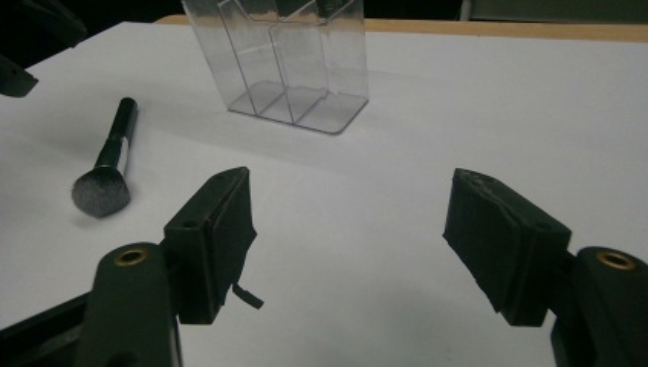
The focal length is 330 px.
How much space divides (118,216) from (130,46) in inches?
14.78

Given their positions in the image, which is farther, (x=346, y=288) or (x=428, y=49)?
(x=428, y=49)

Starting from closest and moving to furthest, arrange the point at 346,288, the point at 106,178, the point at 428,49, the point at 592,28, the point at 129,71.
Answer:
the point at 346,288
the point at 106,178
the point at 428,49
the point at 592,28
the point at 129,71

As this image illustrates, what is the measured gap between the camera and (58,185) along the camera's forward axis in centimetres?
27.0

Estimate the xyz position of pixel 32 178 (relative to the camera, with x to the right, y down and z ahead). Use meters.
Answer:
(-0.250, -0.004, 0.284)

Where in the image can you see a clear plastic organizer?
(283,61)

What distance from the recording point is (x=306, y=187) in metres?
0.225

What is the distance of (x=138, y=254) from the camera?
0.230 feet

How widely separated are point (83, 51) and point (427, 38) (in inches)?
19.99

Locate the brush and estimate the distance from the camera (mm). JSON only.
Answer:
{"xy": [107, 164], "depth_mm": 248}

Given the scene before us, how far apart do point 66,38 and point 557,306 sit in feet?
1.113

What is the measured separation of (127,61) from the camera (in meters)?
0.452

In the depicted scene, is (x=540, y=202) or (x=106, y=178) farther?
(x=106, y=178)

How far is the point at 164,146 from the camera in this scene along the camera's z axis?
289 mm

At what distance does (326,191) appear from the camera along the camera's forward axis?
0.219 meters

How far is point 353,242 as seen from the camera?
188 mm

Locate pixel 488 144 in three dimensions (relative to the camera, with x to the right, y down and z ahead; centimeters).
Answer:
(11.4, -2.7, 22.8)

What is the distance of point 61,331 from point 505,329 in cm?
15.7

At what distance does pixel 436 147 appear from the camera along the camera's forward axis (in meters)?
0.234
